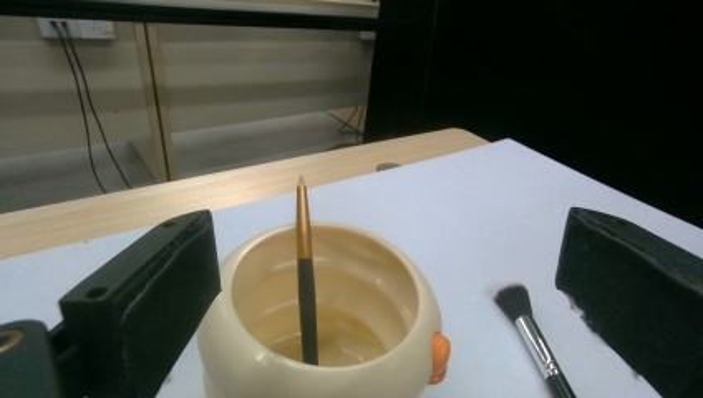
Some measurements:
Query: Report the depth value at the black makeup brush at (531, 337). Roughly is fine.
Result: 256 mm
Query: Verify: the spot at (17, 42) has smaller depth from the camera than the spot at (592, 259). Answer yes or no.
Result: No
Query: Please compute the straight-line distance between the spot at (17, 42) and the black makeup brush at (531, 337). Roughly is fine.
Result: 1359 mm
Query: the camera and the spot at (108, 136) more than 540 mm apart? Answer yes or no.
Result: Yes
